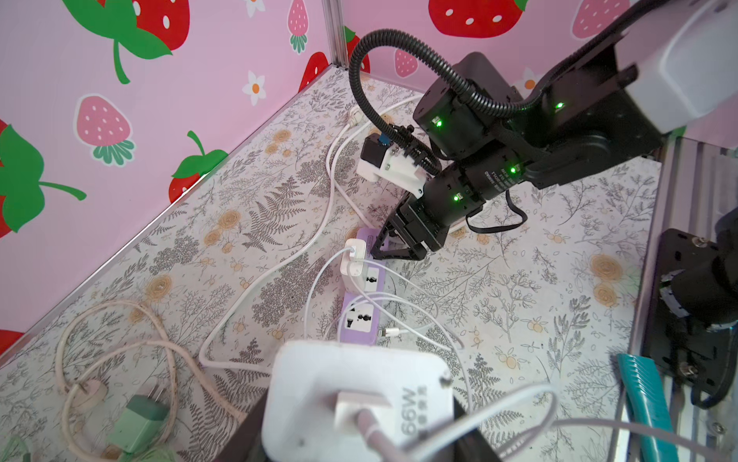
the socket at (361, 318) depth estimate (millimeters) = 335
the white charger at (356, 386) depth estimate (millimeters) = 71
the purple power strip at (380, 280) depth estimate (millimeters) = 363
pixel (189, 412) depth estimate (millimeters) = 314
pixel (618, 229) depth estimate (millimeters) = 402
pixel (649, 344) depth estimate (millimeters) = 315
